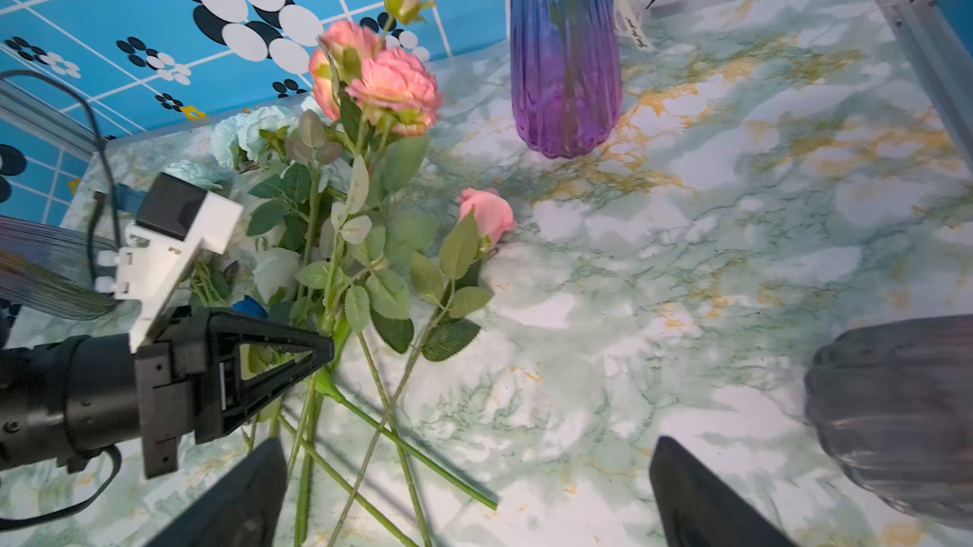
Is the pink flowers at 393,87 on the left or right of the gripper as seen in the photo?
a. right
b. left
b

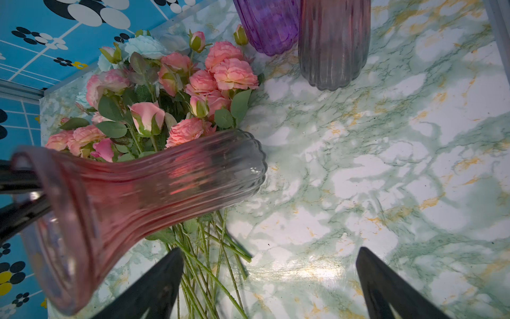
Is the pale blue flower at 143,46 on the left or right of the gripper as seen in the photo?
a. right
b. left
b

